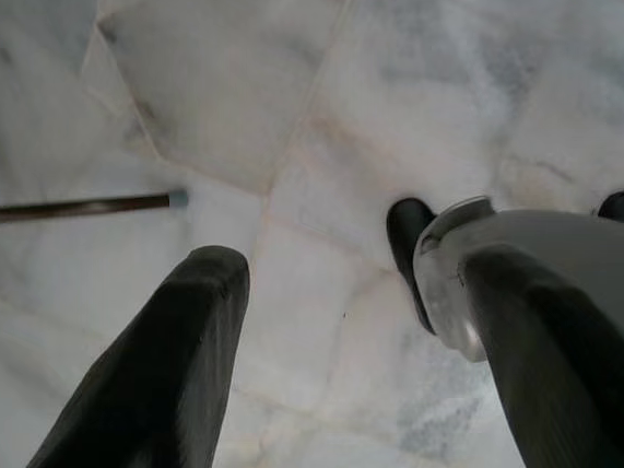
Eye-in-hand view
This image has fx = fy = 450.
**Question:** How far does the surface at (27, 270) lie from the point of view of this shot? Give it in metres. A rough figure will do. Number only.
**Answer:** 0.68

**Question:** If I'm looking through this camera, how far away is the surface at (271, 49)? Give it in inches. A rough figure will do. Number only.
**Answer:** 24

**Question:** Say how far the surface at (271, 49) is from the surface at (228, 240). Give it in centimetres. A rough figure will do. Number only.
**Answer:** 27

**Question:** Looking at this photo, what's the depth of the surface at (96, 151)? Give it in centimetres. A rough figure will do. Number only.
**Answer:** 65

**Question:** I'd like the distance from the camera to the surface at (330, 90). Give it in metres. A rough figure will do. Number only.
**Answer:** 0.60

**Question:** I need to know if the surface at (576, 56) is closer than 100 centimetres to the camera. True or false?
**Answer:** True.

